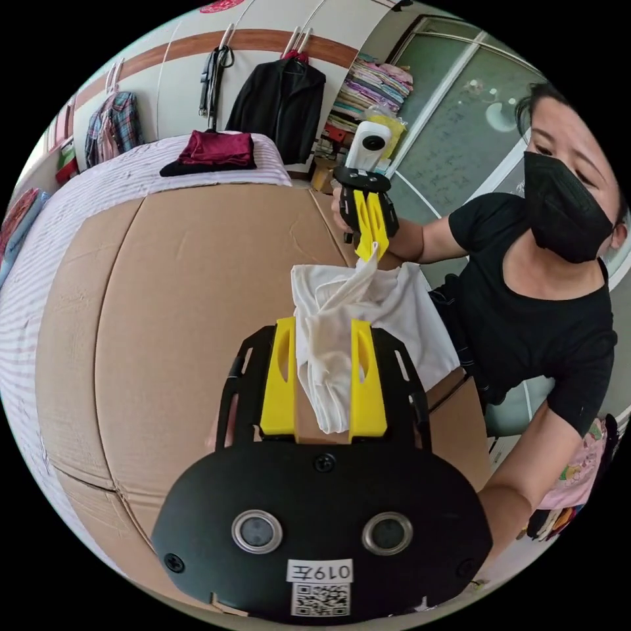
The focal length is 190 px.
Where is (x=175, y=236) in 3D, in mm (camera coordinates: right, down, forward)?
(-336, -196, 334)

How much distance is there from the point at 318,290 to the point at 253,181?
491mm

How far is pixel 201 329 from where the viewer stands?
0.921ft

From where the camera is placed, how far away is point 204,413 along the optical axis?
231 millimetres

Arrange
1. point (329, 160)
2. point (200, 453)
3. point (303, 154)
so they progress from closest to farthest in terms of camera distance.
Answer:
point (200, 453)
point (303, 154)
point (329, 160)

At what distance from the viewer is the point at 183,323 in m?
0.27

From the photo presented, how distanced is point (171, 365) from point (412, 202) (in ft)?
7.71

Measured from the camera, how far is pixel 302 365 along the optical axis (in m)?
0.29

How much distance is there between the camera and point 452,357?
415 mm

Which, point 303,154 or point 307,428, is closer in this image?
point 307,428

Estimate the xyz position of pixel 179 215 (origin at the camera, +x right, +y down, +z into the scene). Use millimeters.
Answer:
(-366, -275, 361)

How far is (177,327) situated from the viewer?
0.27 meters

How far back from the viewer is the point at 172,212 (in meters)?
0.36

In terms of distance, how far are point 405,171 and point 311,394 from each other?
8.024 ft

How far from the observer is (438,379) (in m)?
0.38

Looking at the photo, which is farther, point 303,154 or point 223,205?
point 303,154

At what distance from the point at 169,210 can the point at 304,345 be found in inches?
20.50

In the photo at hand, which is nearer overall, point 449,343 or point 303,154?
point 449,343

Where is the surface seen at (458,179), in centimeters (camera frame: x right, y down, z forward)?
(128.2, -127.1, 108.2)

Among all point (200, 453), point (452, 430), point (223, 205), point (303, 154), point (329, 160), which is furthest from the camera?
point (329, 160)

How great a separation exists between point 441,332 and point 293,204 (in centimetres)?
56.0

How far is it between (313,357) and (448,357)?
1.241 ft

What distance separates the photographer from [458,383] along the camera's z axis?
1.316 feet
